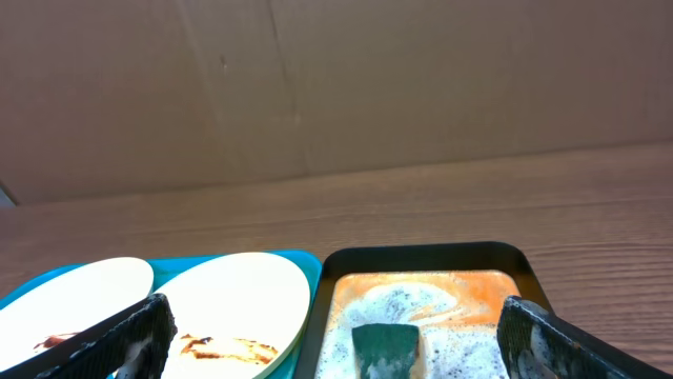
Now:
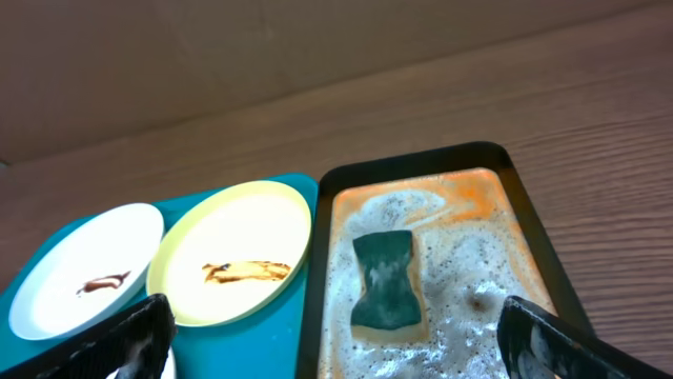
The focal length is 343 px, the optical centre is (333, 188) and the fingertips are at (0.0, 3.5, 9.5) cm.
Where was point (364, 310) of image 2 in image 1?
out of view
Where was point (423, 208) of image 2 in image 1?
[431, 306]
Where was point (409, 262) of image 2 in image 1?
[413, 364]
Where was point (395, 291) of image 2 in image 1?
out of view
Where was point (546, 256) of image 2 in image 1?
out of view
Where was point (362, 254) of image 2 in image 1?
[361, 346]
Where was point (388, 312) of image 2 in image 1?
out of view
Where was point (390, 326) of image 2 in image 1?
out of view
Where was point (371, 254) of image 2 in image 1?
[371, 347]
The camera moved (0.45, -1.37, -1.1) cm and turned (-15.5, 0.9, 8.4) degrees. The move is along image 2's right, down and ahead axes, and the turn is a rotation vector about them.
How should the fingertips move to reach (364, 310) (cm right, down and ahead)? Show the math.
In image 1: out of view, so can't triangulate
Estimated depth ≈ 25.6 cm
Right of the camera = (x − centre x) × depth ÷ focal length = (364 − 333) × 25.6 ÷ 343 = 2.3 cm
Down from the camera = (y − centre y) × depth ÷ focal length = (310 − 188) × 25.6 ÷ 343 = 9.1 cm
From the fingertips = (right, down, depth) − fingertips = (2.3, 9.1, 25.6) − (0.0, 3.5, 9.5) = (2.3, 5.6, 16.1) cm
Between the fingers? no
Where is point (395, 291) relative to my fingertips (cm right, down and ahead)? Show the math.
In image 1: out of view, so can't triangulate
Estimated depth ≈ 26.1 cm
Right of the camera = (x − centre x) × depth ÷ focal length = (395 − 333) × 26.1 ÷ 343 = 4.7 cm
Down from the camera = (y − centre y) × depth ÷ focal length = (291 − 188) × 26.1 ÷ 343 = 7.8 cm
From the fingertips = (right, down, depth) − fingertips = (4.7, 7.8, 26.1) − (0.0, 3.5, 9.5) = (4.7, 4.3, 16.6) cm
Between the fingers? no
